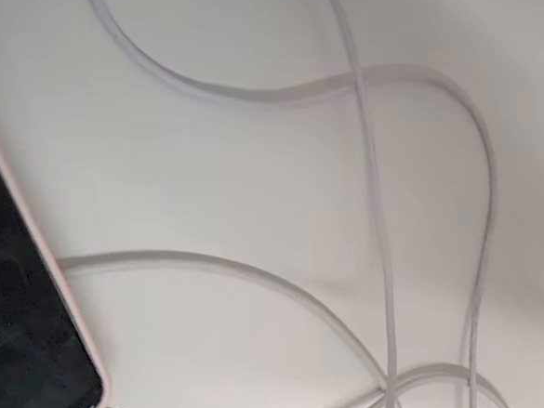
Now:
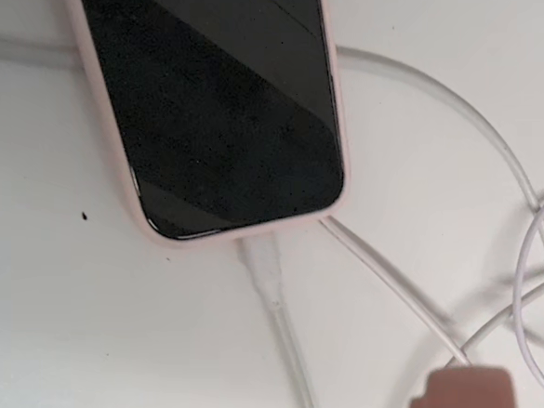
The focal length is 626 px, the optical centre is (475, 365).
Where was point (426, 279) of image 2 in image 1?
out of view
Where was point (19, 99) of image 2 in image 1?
out of view
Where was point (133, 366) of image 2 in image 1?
out of view
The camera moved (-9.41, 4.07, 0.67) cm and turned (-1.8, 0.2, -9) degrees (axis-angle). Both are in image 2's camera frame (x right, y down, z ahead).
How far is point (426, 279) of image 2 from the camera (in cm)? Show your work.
Same point in image 1: out of view, so can't triangulate
Depth by eye ≈ 28.3 cm
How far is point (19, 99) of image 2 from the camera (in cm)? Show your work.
Same point in image 1: out of view, so can't triangulate
Depth by eye ≈ 17.9 cm
